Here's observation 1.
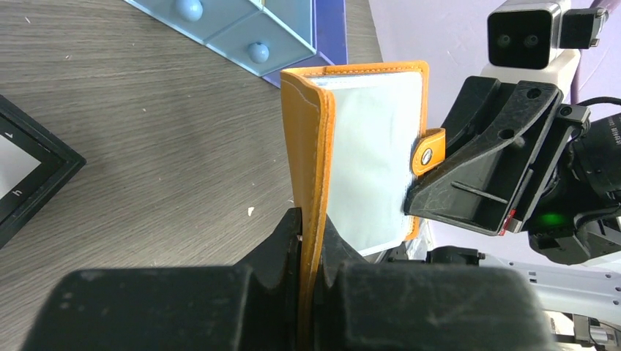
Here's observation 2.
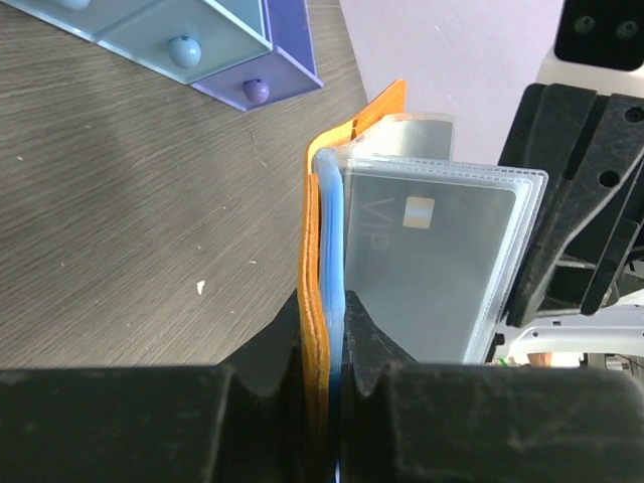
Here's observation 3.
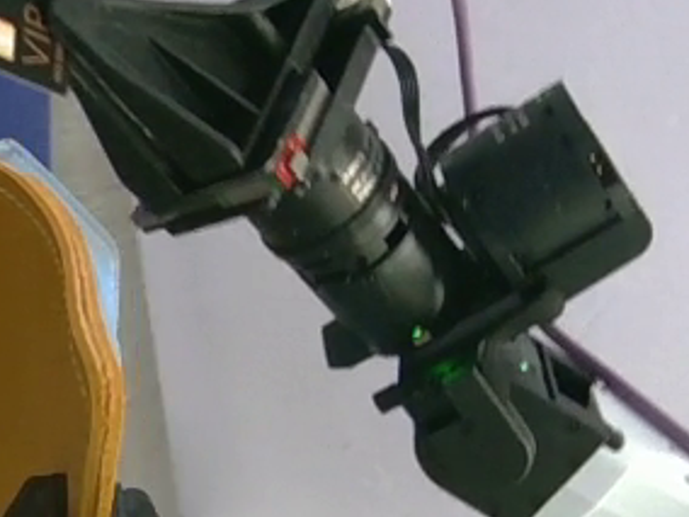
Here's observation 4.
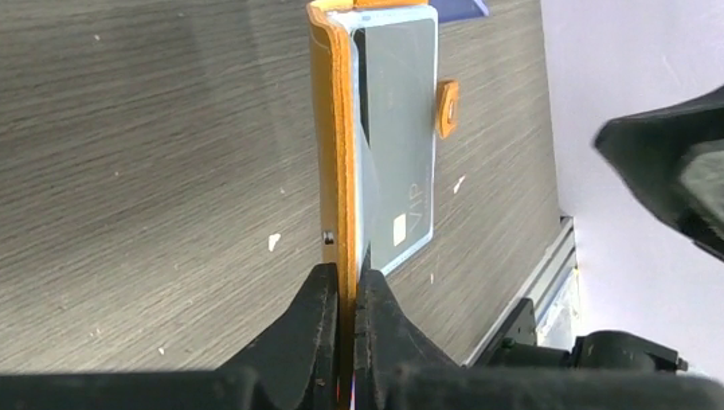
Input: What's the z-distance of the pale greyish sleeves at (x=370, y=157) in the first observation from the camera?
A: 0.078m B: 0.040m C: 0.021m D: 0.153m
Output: D
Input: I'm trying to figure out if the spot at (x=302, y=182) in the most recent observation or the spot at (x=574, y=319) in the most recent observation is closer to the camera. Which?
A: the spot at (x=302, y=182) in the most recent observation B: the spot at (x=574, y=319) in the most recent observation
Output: A
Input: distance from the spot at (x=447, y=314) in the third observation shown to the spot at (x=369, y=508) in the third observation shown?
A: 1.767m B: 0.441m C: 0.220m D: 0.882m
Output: B
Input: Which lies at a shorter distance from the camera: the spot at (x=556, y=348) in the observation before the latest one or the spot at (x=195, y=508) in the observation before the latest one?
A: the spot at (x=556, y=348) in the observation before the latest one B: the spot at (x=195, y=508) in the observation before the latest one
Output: A
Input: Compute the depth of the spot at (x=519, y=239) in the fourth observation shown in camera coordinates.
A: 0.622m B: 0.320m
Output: A
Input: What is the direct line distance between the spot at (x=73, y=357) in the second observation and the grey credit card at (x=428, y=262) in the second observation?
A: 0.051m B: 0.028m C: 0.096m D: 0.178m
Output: D
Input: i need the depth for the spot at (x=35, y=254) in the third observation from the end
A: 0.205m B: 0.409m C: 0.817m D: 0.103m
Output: A
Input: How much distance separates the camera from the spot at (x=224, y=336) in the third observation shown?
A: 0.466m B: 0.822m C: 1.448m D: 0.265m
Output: B
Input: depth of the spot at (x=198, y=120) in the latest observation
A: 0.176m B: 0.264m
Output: B
